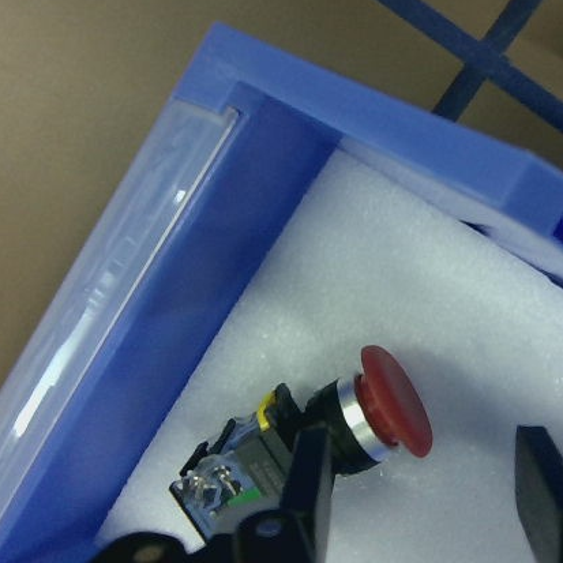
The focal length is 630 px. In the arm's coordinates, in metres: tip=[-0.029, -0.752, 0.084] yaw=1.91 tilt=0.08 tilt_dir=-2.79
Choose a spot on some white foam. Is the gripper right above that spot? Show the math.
White foam: at (505, 318)
Spot straight below the gripper: (414, 426)
Gap right in the image ≈ 0.035 m
Gap up in the image ≈ 0.027 m
Image right, in the arm's axes = (cos(yaw), sin(yaw)) = (cos(1.91), sin(1.91)) = (-0.333, 0.943)
Image up, in the arm's axes = (-sin(yaw), cos(yaw)) = (-0.943, -0.333)
Move = gap right × image right + gap up × image up = 0.035 × (-0.333, 0.943) + 0.027 × (-0.943, -0.333) = (-0.037, 0.024) m
New position = tip + move = (-0.029, -0.752) + (-0.037, 0.024) = (-0.066, -0.728) m
Distance to move = √((-0.037)² + 0.024²) = 0.044 m
Lined up (within 0.02 m)? 0.044 ≥ 0.02, so no
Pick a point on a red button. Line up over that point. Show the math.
Red button: at (349, 425)
Spot straight below the gripper: (414, 426)
Gap right in the image ≈ -0.019 m
Gap up in the image ≈ 0.001 m
Image right, in the arm's axes = (cos(yaw), sin(yaw)) = (cos(1.91), sin(1.91)) = (-0.333, 0.943)
Image up, in the arm's axes = (-sin(yaw), cos(yaw)) = (-0.943, -0.333)
Move = gap right × image right + gap up × image up = -0.019 × (-0.333, 0.943) + 0.001 × (-0.943, -0.333) = (0.005, -0.018) m
New position = tip + move = (-0.029, -0.752) + (0.005, -0.018) = (-0.024, -0.770) m
Distance to move = √(0.005² + (-0.018)²) = 0.019 m
Lined up before the move (within 0.02 m)? 0.019 < 0.02, so yes
